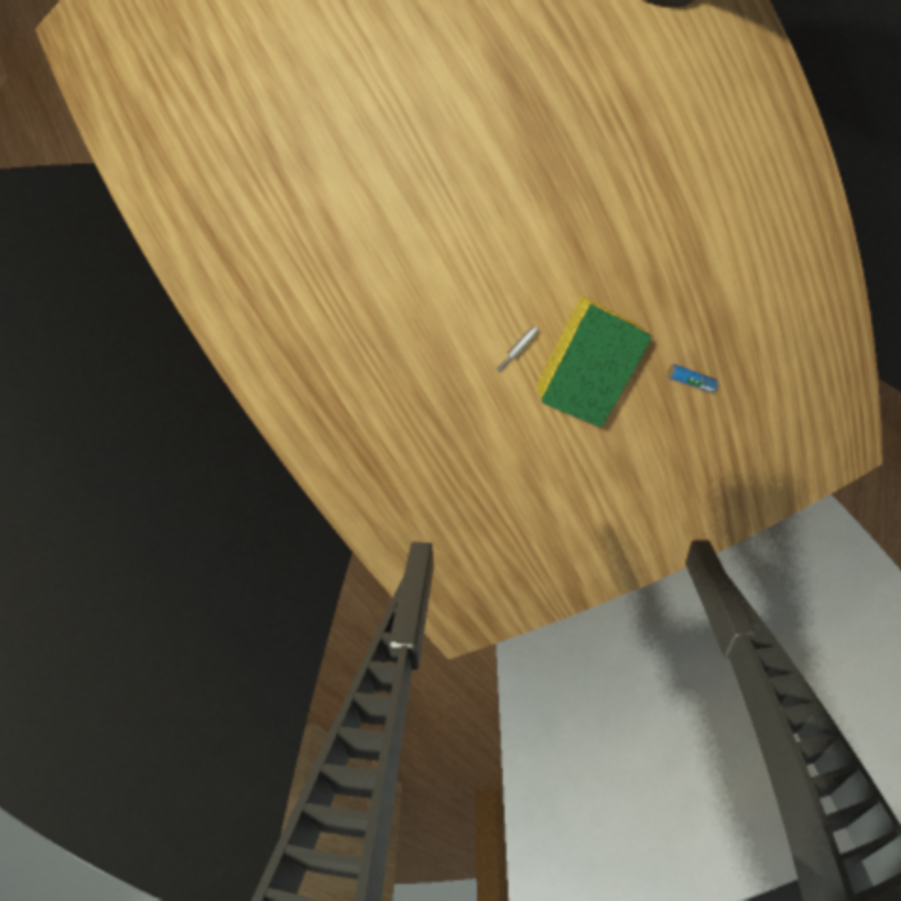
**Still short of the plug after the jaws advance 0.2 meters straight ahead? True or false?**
True.

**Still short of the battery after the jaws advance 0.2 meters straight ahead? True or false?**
True.

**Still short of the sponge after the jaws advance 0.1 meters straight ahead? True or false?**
True.

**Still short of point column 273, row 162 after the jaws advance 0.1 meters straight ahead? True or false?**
True.

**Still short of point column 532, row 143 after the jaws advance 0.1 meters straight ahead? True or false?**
True.

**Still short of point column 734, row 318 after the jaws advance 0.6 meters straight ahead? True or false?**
False.

